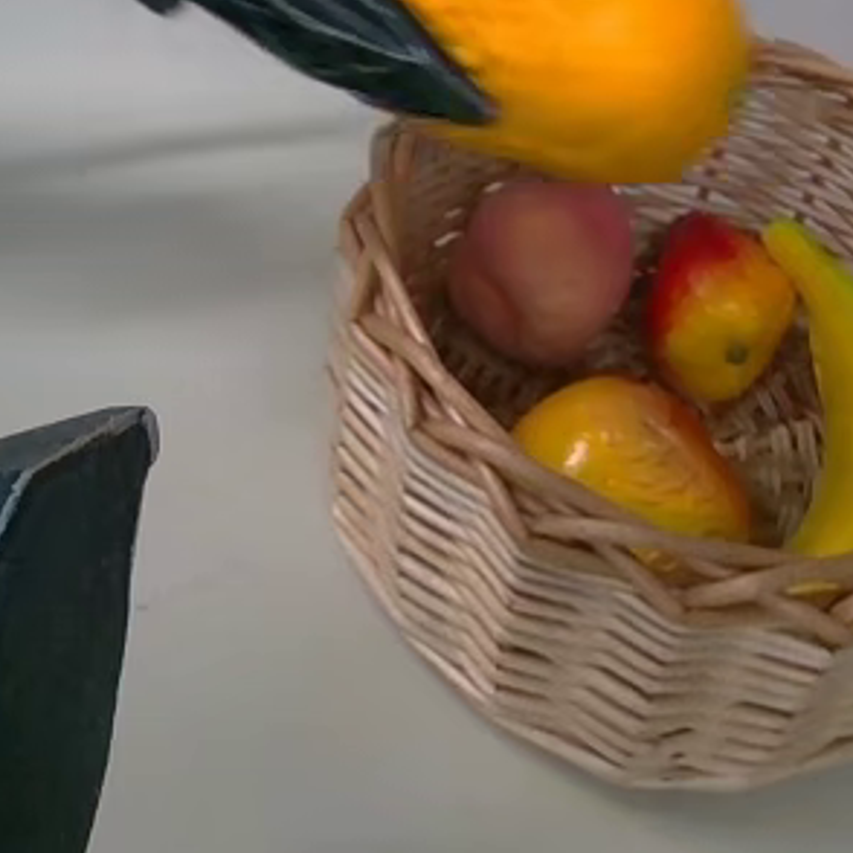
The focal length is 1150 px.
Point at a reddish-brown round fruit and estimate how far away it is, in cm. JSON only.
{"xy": [544, 268], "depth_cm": 32.9}
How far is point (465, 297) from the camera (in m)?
0.332
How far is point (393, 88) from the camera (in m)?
0.221
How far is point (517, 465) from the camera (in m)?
0.221
